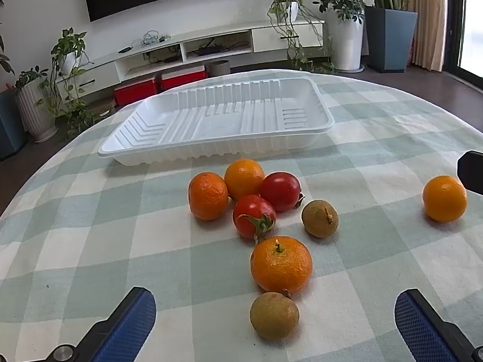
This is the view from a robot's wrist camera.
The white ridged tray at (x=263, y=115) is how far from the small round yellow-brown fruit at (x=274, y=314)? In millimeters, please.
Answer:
308 millimetres
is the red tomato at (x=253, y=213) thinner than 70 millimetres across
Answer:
Yep
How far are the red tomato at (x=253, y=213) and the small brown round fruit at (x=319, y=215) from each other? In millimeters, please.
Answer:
47 millimetres
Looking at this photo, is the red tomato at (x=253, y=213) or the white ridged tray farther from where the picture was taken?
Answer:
The white ridged tray
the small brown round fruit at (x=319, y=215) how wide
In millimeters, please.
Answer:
25 millimetres
